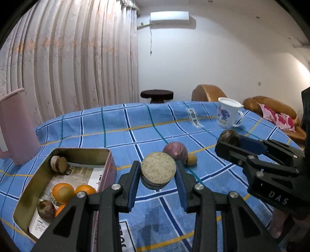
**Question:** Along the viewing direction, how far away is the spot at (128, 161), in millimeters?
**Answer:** ~241 millimeters

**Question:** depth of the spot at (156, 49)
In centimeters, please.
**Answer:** ~208.9 centimeters

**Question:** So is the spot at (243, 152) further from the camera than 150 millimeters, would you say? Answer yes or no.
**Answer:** no

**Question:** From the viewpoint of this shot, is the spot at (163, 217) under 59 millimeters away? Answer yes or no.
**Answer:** no

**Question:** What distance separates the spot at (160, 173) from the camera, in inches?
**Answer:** ~4.0 inches

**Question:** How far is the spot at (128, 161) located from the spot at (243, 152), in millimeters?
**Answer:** ~209 millimeters

